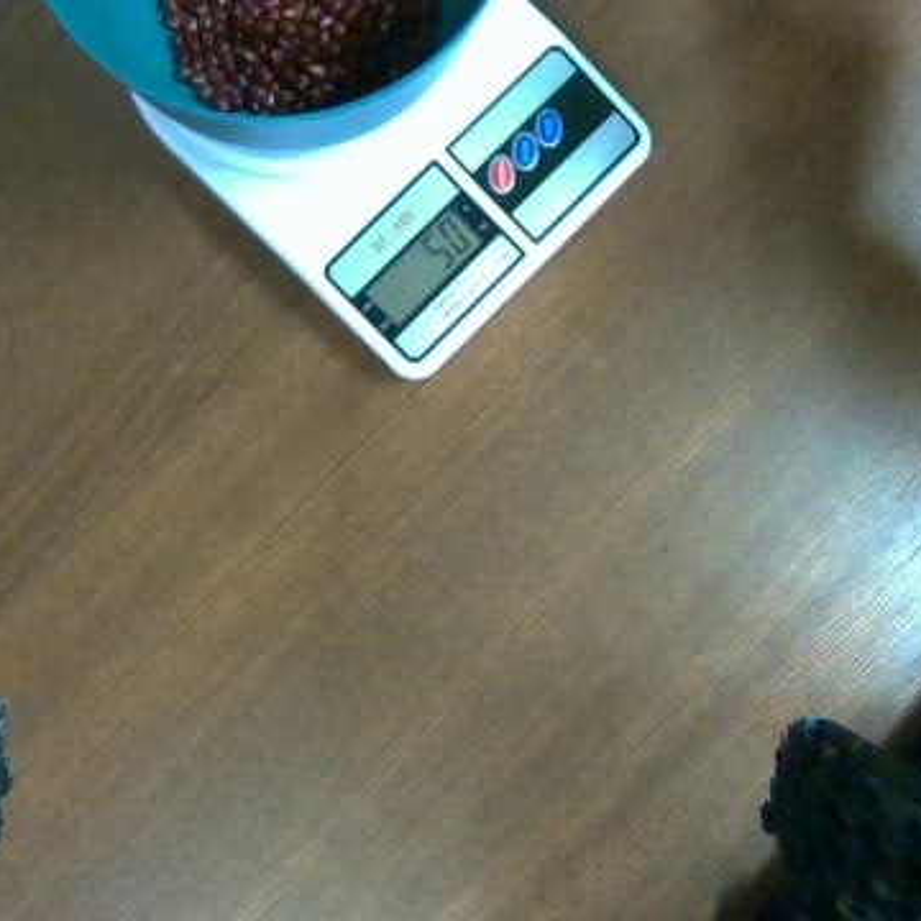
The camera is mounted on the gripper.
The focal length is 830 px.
Looking down the gripper's axis, the fingertips are behind the scale at (415, 216) by 287 mm.
The planar move that aligns the end effector with the scale at (415, 216) is 5 mm right and 11 mm up.
